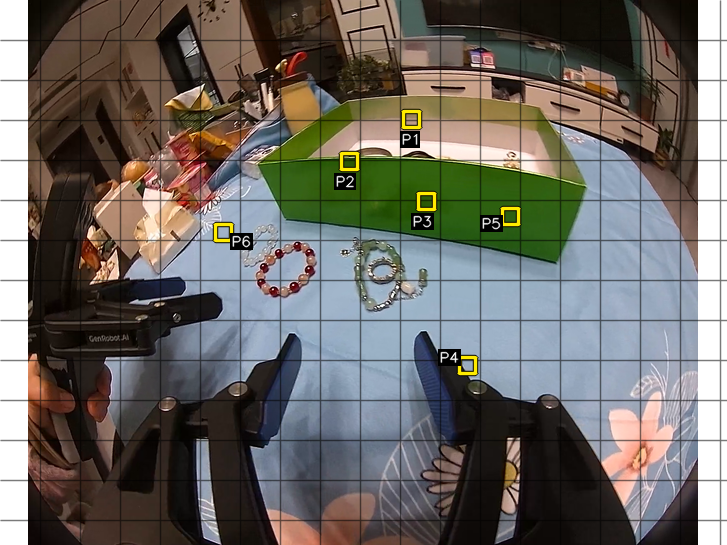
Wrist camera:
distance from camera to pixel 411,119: 31 cm.
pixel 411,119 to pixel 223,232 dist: 30 cm.
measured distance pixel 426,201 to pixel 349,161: 6 cm.
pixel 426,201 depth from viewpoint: 18 cm.
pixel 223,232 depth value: 29 cm.
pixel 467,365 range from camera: 14 cm.
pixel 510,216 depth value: 16 cm.
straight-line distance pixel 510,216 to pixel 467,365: 11 cm.
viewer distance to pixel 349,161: 18 cm.
